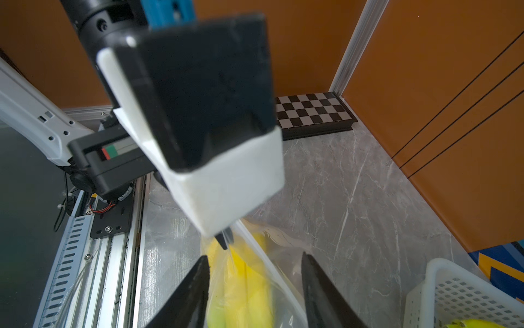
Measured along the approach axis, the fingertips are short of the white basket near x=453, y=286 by 13 centimetres.
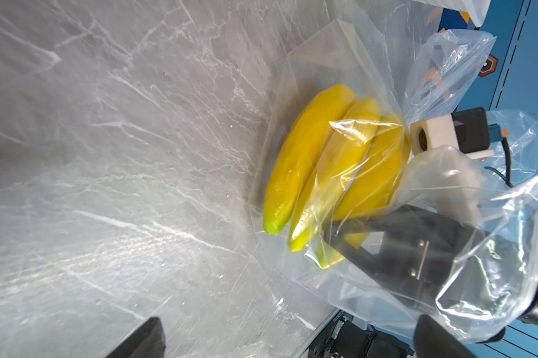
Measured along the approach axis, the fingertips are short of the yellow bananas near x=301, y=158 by 12 centimetres.
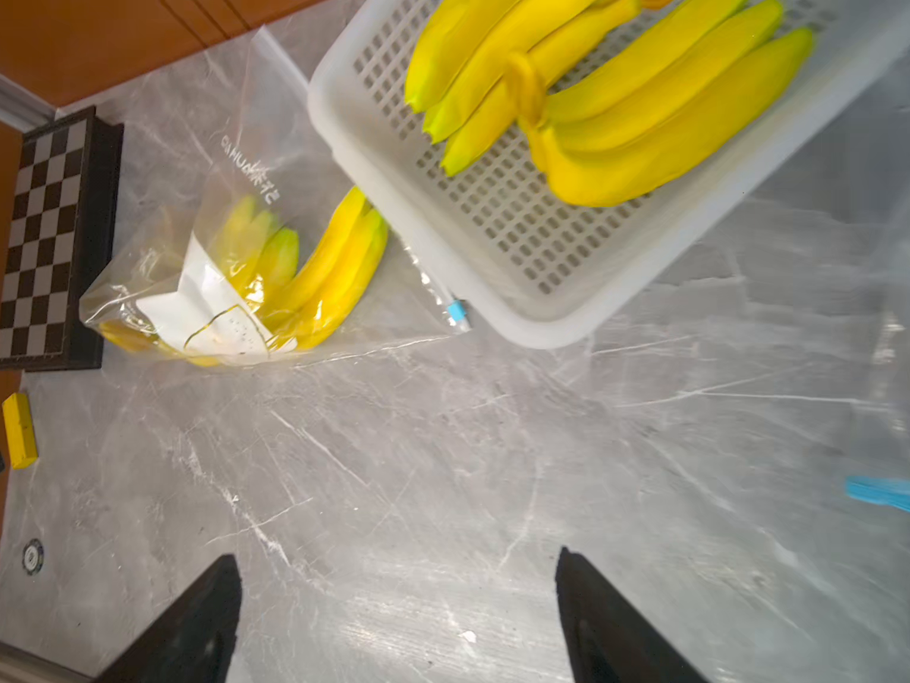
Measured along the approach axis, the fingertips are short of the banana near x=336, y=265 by 28 centimetres.
